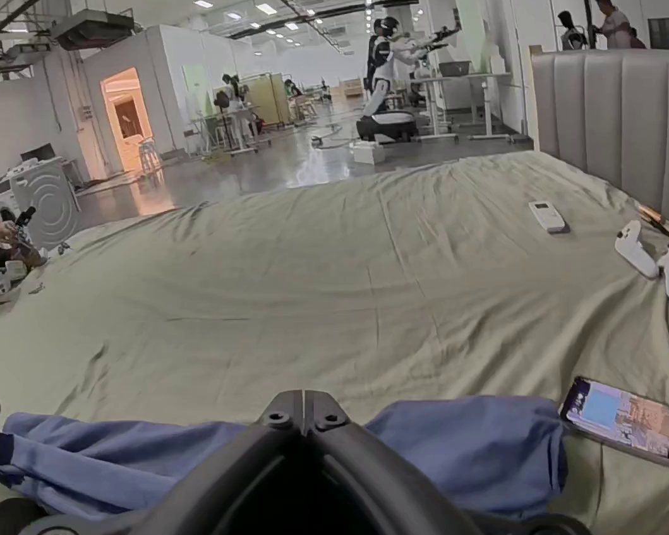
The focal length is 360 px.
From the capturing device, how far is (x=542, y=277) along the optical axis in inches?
20.36

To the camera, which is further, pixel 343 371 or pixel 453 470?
pixel 343 371

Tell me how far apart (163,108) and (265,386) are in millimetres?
7631

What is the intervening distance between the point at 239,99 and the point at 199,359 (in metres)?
6.758

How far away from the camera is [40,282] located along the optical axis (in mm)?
869

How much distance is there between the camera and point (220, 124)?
6169mm

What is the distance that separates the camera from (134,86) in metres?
6.185

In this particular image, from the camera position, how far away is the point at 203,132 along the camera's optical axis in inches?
249.94

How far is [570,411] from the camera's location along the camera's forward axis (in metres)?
0.304

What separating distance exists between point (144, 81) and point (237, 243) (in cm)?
744.2

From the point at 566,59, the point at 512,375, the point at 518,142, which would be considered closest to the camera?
the point at 512,375

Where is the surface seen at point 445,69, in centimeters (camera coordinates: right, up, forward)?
(122.8, 208.2, 333.5)

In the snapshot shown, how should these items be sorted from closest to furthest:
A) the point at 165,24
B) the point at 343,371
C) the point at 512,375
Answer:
the point at 512,375 → the point at 343,371 → the point at 165,24

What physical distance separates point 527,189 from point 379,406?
0.729 m

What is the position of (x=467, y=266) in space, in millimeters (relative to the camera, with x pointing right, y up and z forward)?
(229, 0, 591)

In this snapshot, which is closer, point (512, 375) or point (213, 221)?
point (512, 375)

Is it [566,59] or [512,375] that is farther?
[566,59]

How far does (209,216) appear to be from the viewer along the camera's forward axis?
1.094 metres

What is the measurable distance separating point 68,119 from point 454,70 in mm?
7425

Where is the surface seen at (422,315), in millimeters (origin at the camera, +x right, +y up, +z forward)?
(127, -69, 504)

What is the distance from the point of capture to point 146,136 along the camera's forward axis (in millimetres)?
6665

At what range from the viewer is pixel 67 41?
184.81 inches

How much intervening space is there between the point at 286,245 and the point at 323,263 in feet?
0.469
